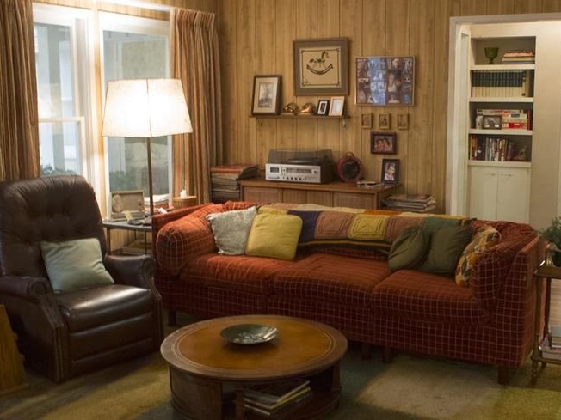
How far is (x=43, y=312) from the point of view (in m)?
3.82

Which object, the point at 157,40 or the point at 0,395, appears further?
the point at 157,40

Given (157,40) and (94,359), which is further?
(157,40)

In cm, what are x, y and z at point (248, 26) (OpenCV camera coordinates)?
(-29, -163, 654)

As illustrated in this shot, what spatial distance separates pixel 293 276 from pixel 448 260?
2.95 ft

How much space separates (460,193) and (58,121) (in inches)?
147

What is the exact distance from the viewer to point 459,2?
5.61 m

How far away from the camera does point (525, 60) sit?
6.81 metres

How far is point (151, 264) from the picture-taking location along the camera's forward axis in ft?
14.5

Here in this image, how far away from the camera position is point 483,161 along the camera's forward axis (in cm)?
708

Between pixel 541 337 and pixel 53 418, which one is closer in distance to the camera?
pixel 53 418

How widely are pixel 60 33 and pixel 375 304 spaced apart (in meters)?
2.91

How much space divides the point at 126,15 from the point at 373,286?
9.74 feet

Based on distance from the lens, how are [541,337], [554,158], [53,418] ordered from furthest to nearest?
[554,158] > [541,337] > [53,418]

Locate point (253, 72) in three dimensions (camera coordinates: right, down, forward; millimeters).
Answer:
(-242, -1228, 6579)

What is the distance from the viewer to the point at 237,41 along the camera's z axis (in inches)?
260

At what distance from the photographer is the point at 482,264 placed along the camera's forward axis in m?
3.81

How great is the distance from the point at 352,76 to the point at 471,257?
252cm

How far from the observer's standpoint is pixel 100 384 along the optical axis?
391 centimetres

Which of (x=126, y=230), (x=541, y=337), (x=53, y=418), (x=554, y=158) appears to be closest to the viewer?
(x=53, y=418)

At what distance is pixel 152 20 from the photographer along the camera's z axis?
589 centimetres

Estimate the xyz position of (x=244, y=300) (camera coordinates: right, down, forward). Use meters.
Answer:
(-0.22, 0.56, 4.55)

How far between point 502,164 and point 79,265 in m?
4.32
